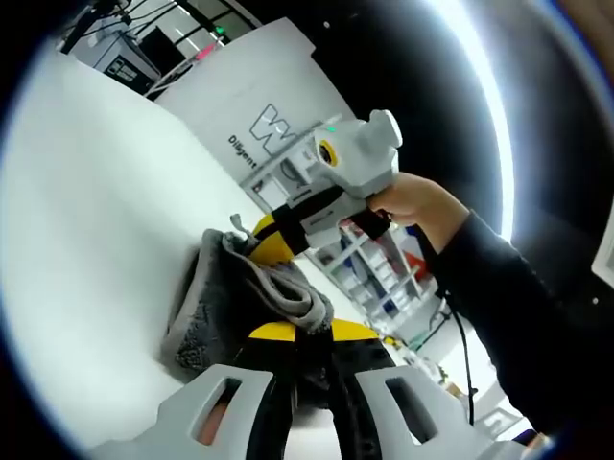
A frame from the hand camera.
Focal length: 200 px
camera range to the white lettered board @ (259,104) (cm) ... 228
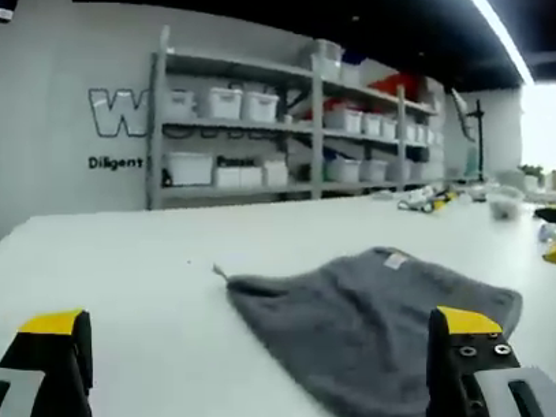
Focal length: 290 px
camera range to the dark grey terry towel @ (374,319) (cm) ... 32
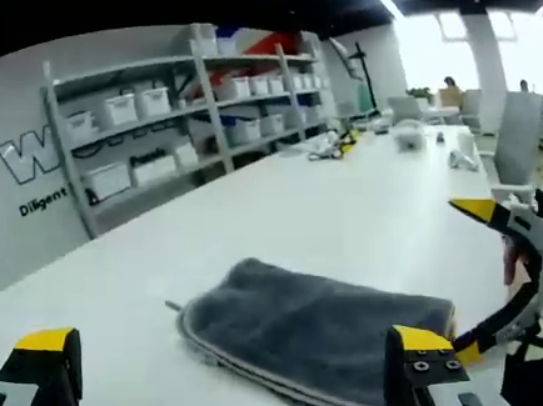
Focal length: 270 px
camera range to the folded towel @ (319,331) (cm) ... 27
